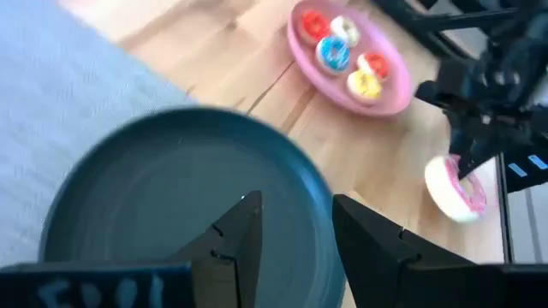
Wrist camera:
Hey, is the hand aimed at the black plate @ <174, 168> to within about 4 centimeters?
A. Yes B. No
B.

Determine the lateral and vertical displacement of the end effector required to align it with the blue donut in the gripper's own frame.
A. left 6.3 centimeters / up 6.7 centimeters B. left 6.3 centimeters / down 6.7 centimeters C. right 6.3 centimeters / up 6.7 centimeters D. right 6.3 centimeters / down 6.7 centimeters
C.

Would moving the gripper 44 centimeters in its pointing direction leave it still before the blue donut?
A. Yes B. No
B.

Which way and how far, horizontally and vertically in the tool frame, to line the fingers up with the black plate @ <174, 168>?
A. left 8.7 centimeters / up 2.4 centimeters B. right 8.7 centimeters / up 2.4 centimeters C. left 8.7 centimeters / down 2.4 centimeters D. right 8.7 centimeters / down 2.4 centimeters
C.

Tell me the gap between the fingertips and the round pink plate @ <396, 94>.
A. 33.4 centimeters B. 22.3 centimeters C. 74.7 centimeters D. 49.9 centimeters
A.

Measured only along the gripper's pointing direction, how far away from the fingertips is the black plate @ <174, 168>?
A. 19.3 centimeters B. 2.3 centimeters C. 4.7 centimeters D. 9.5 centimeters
D.

